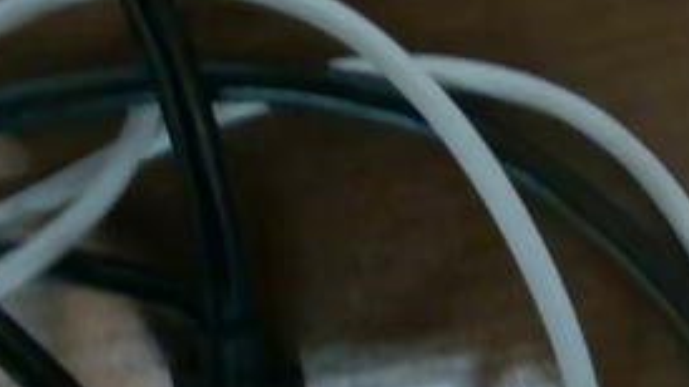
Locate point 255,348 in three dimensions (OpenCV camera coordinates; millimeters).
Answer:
(-10, 17, 87)

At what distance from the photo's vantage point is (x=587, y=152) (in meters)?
0.091

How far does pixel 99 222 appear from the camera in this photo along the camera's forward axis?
95 millimetres

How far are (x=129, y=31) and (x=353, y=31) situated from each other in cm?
2.5

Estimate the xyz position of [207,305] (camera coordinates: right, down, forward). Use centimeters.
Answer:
(-1.5, 1.2, 8.7)

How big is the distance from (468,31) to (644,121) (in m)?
0.022

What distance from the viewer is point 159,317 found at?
0.098 m

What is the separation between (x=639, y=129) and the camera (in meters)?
0.091

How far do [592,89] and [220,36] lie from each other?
1.59 inches

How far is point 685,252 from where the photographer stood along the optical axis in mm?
93

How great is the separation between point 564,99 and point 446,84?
0.042 feet

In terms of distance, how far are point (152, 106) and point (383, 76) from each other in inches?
1.01

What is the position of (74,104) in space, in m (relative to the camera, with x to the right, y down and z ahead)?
(-0.029, -0.009, 0.090)

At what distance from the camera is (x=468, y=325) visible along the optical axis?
9.6 centimetres

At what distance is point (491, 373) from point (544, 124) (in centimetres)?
3.0

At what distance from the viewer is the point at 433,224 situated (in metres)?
0.094

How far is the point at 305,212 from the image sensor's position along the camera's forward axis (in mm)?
94

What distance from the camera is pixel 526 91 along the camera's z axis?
0.291ft
